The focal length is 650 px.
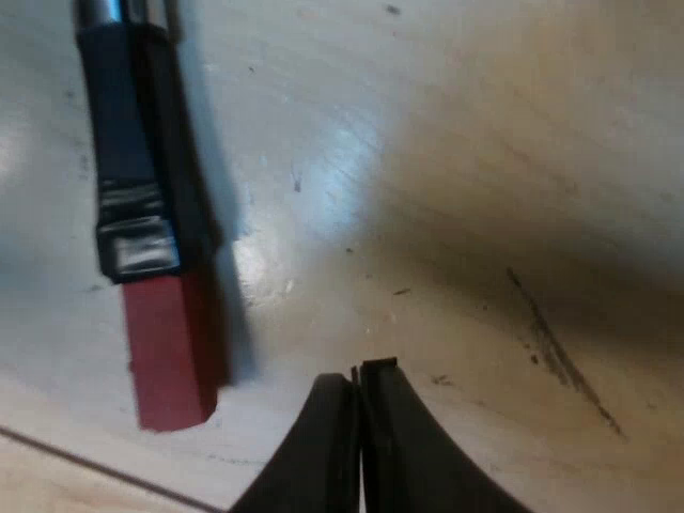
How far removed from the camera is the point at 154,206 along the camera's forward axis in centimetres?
18.1

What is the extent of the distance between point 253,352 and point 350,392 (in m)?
0.106

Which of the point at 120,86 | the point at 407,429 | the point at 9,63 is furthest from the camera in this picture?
the point at 9,63

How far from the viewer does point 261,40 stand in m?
0.193

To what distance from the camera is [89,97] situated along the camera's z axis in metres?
0.182

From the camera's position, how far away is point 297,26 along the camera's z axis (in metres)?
0.192

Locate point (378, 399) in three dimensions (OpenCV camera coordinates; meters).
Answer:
(0.004, 0.020, 0.099)

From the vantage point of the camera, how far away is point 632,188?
19.0 cm

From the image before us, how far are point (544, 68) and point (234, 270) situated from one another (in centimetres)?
11.0

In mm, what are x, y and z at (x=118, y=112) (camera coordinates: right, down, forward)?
(-64, -42, 179)

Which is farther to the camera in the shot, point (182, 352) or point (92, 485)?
point (92, 485)

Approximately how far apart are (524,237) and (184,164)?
0.103 m

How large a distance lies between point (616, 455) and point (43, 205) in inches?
7.74

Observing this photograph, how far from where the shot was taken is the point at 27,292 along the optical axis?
21.5cm

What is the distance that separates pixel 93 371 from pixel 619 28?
192 mm

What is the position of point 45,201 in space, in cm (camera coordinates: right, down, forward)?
(-9.7, -2.1, 20.9)

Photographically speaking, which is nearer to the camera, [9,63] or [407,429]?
[407,429]

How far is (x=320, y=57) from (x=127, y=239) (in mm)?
76

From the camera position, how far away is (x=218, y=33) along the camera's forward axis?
0.194 meters

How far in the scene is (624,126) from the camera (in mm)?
187

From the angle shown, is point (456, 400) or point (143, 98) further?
point (456, 400)

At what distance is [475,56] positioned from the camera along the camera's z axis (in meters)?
0.188

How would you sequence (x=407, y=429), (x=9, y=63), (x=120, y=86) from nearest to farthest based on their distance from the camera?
(x=407, y=429) < (x=120, y=86) < (x=9, y=63)
